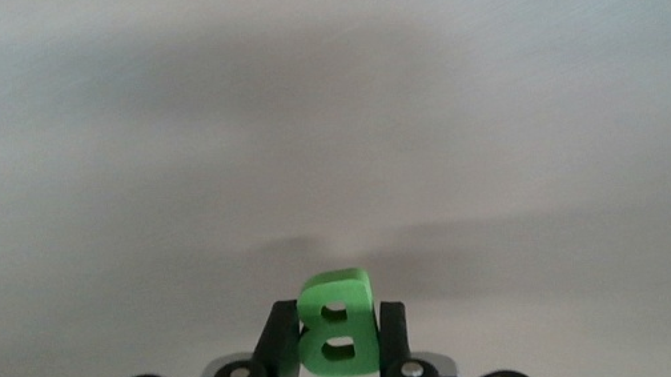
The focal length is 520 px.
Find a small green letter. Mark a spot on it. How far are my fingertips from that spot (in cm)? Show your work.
Where the fingertips would meet: at (338, 329), depth ≈ 16.4 cm
Small green letter: at (337, 347), depth ≈ 15.9 cm
Forward = object depth - fingertip depth = 15.9 - 16.4 = -0.5 cm
Right of the fingertips ≈ 0.0 cm
Down from the fingertips ≈ 0.4 cm
Straight-line distance = √(forward² + right² + down²) = √((-0.5)² + 0.0² + 0.4²) = 0.6 cm
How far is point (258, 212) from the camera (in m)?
0.193
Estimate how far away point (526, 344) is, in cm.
20.3
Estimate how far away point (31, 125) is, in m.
0.188
